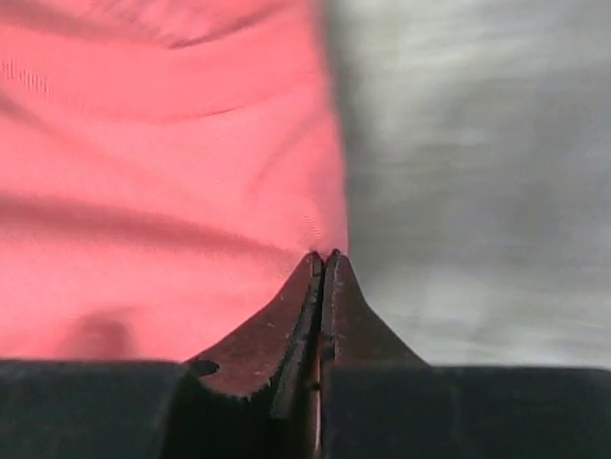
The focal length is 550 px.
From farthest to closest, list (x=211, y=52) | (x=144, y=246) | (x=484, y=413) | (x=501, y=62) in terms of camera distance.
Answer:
(x=144, y=246) > (x=211, y=52) > (x=501, y=62) > (x=484, y=413)

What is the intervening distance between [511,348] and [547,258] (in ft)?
0.10

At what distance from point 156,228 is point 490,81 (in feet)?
0.37

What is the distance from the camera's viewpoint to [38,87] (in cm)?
17.5

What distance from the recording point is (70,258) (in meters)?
0.19

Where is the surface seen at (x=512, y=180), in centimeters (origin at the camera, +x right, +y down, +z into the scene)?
(5.7, -1.3, 14.6)

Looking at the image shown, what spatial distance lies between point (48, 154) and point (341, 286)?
0.12 meters

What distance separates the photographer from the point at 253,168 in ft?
0.54

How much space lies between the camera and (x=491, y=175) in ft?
0.48

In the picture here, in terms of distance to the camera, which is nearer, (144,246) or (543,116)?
(543,116)

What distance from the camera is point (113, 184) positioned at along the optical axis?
18.2 centimetres

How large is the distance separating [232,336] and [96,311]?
0.13 meters

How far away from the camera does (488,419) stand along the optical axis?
3.2 centimetres

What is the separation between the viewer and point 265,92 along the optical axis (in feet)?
0.51

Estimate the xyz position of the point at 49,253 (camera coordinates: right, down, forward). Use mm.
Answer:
(-87, 8, 194)

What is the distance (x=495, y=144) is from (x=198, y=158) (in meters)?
0.09

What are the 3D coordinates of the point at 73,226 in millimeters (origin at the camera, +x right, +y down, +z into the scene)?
(-78, -1, 190)

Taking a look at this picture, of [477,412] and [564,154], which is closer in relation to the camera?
[477,412]

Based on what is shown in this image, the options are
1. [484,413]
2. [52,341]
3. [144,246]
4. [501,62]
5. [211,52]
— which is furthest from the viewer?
[52,341]

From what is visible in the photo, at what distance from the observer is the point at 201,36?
156 mm

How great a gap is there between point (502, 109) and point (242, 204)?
8.1 centimetres

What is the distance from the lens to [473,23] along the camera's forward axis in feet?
0.43
